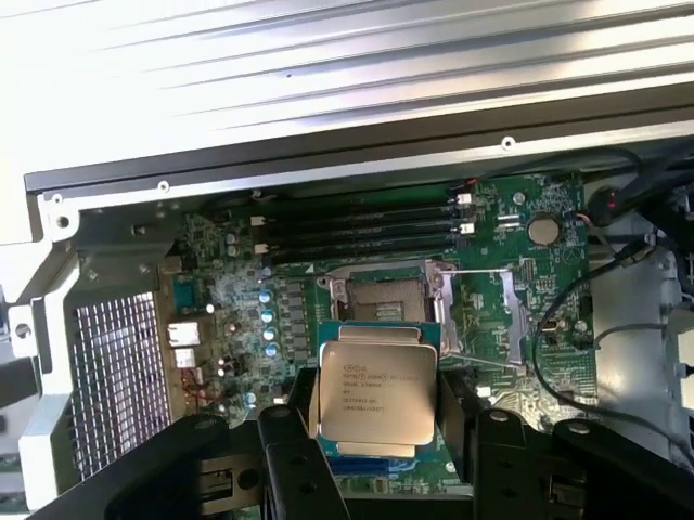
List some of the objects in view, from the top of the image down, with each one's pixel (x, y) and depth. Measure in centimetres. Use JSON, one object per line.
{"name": "black cable", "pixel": [631, 157], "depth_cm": 20.9}
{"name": "black cable", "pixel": [223, 200], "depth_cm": 30.2}
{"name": "green motherboard", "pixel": [484, 261], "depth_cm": 30.7}
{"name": "metal CPU socket", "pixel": [402, 299], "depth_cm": 31.3}
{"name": "metal CPU socket", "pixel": [377, 386], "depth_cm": 14.1}

